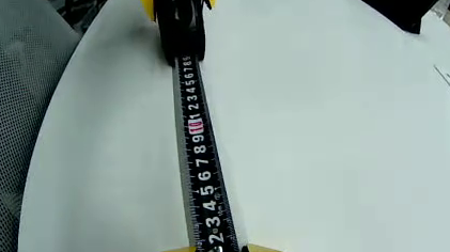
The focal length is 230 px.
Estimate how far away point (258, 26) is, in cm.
27.1
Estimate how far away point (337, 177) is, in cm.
14.9
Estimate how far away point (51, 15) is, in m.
0.240
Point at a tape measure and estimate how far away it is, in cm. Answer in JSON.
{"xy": [207, 207], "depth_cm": 12.9}
